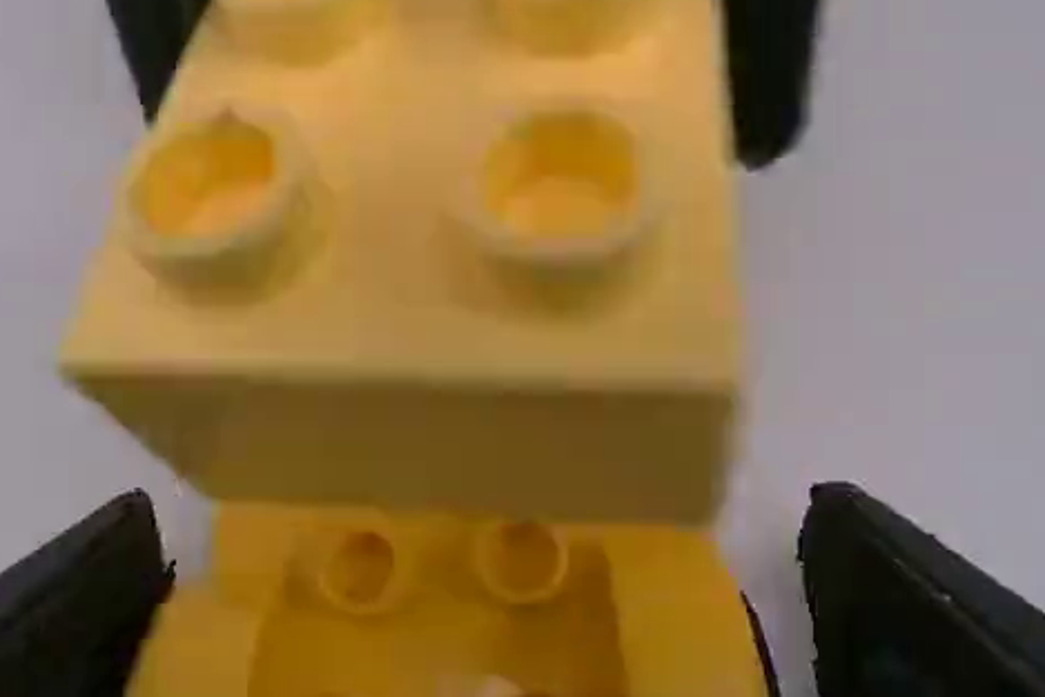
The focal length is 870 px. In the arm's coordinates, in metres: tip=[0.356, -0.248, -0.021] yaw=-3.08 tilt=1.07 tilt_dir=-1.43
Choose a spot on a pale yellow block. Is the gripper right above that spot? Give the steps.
Pale yellow block: at (420, 168)
Going straight down, the gripper lands at: (484, 535)
Offset right in the picture ≈ 0.005 m (measured parallel to the ground, though from here the point appears left of the landing spot)
Offset up in the picture ≈ 0.003 m
Picture right, in the arm's axes = (cos(yaw), sin(yaw)) = (cos(-3.08), sin(-3.08)) = (-0.998, -0.062)
Picture up, in the arm's axes = (-sin(yaw), cos(yaw)) = (0.062, -0.998)
Move = offset right × picture right + offset up × picture up = 0.005 × (-0.998, -0.062) + 0.003 × (0.062, -0.998) = (-0.005, -0.003) m
New position = tip + move = (0.356, -0.248) + (-0.005, -0.003) = (0.351, -0.251) m
Distance to move = √((-0.005)² + (-0.003)²) = 0.006 m
Lined up (within 0.02 m)? 0.006 < 0.02, so yes
